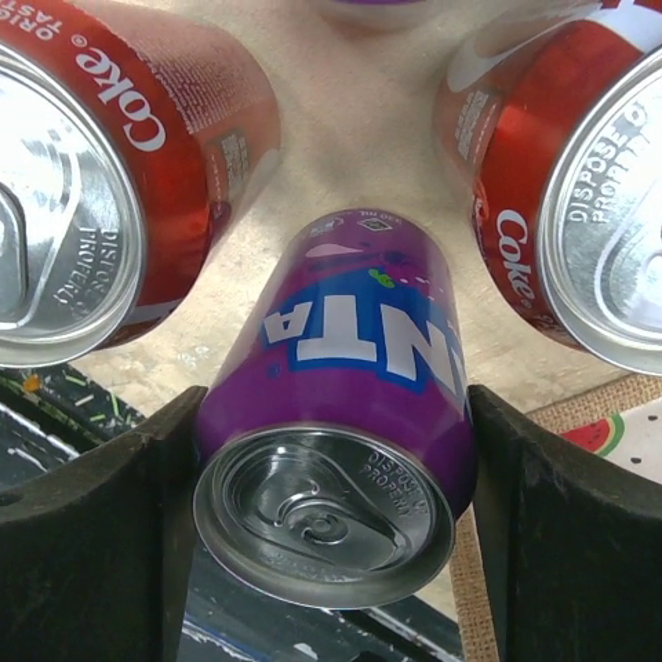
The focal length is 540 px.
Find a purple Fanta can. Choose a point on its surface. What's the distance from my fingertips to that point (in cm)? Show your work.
Where the fingertips would meet: pixel (337, 395), depth ≈ 15.0 cm
Purple Fanta can: pixel (353, 402), depth ≈ 10.0 cm
Forward = object depth - fingertip depth = 10.0 - 15.0 = -5.0 cm
Right of the fingertips ≈ 0.3 cm
Down from the fingertips ≈ -0.4 cm
Distance = sqrt(forward^2 + right^2 + down^2) = sqrt((-5.0)^2 + 0.3^2 + (-0.4)^2) = 5.0 cm
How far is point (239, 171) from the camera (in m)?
0.12
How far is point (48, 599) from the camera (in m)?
0.06
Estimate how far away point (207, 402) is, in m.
0.11
